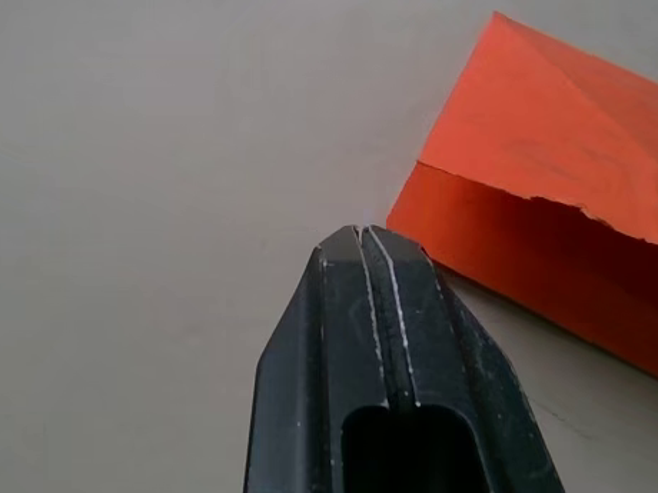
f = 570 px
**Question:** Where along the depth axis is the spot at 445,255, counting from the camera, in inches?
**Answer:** About 4.1 inches.

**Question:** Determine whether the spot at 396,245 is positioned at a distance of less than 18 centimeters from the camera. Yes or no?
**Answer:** Yes.

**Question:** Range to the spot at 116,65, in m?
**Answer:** About 0.140 meters.

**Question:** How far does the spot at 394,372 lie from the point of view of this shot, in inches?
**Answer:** About 2.4 inches.

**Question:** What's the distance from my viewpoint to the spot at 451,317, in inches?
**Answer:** About 2.7 inches.

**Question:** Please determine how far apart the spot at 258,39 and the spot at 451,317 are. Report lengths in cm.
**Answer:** About 10.4 centimeters.

